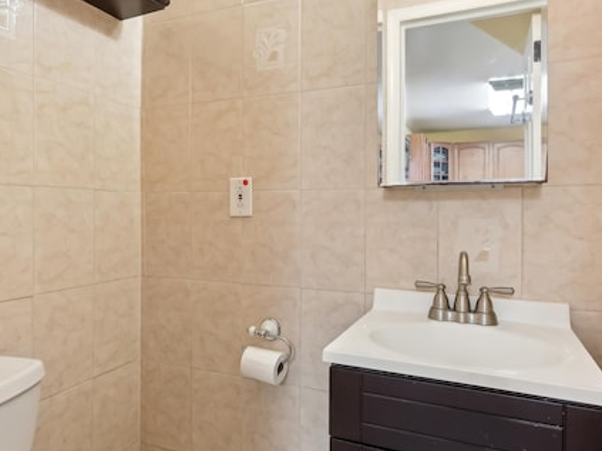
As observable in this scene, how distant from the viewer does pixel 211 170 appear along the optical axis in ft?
4.75

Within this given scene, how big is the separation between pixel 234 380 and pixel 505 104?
3.82ft

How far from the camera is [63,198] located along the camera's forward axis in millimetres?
1247

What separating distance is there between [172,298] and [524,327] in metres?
1.10

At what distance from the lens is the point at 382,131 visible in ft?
3.99

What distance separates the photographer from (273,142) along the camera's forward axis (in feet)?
4.45

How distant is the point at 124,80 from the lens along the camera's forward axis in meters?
1.47

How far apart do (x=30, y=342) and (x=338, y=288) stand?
0.86 meters

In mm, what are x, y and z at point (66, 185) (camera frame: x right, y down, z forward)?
(-691, -119, 1253)

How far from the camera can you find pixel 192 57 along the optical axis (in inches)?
57.9

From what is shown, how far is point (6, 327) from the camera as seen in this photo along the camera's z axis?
1108 millimetres

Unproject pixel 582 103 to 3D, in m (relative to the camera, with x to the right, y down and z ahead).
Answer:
(0.70, -0.31, 1.05)

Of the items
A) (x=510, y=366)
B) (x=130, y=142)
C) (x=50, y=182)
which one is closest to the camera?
(x=510, y=366)

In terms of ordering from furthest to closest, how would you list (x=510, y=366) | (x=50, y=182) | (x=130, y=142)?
(x=130, y=142)
(x=50, y=182)
(x=510, y=366)

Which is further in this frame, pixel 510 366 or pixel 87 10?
pixel 87 10

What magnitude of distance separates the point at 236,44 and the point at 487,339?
3.81 feet

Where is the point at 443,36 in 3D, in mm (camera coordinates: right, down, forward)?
(391, -521, 1158)

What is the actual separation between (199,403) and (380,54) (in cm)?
127

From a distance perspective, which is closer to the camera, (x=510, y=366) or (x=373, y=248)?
(x=510, y=366)

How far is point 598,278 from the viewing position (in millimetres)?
1065

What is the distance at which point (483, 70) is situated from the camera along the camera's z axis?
3.67ft

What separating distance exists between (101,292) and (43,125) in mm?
547

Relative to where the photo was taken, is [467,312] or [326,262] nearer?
[467,312]
